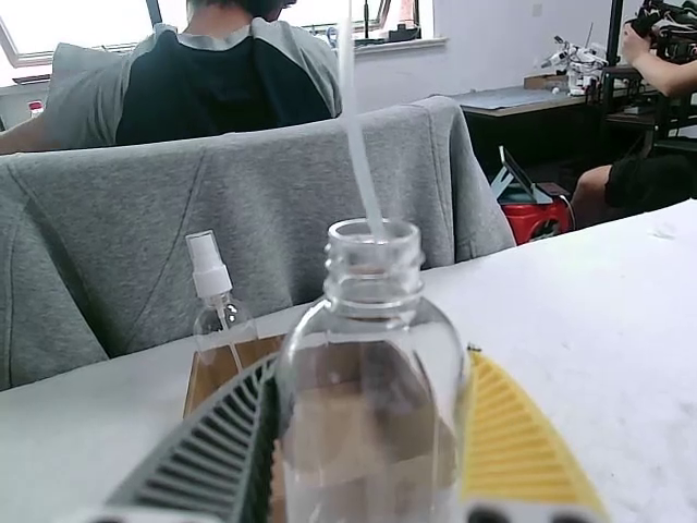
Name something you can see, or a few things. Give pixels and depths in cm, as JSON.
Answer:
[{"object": "open bottle", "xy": [370, 359], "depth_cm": 10.0}]

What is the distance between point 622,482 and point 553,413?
2.44 inches

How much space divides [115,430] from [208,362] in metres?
0.101

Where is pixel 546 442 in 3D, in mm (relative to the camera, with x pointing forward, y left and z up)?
(91, -36, -33)

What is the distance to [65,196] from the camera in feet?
1.350

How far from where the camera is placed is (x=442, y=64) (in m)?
2.134

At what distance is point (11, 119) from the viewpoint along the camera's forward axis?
152.1 cm

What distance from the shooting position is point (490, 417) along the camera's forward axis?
0.327ft

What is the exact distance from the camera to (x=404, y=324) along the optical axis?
10.2 cm

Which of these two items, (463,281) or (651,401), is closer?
(651,401)

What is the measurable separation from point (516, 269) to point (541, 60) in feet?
6.649

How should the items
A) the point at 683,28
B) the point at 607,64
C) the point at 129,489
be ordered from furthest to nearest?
1. the point at 607,64
2. the point at 683,28
3. the point at 129,489

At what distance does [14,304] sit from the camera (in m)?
0.426

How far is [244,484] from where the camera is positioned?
0.082m

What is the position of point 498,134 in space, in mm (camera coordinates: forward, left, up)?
(1861, -560, 482)

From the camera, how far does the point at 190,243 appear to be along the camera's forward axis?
32.0 cm

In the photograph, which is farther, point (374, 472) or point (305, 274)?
point (305, 274)

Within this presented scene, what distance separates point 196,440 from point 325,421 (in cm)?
2.6
